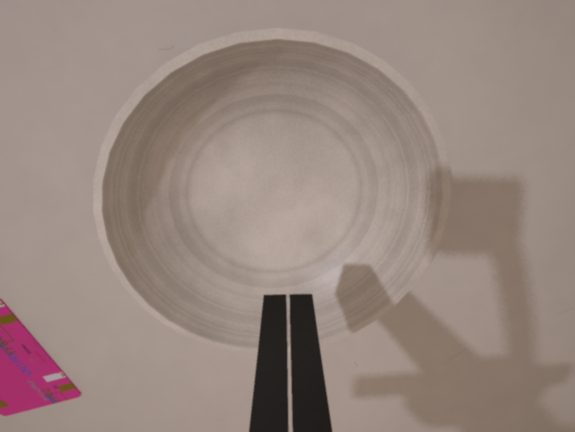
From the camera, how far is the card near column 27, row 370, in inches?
7.7
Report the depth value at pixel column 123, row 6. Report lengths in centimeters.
12.3
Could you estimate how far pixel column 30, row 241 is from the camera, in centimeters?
16.1
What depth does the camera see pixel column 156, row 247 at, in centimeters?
14.8
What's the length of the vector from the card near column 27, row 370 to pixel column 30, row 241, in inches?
3.6
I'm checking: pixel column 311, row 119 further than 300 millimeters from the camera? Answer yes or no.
no
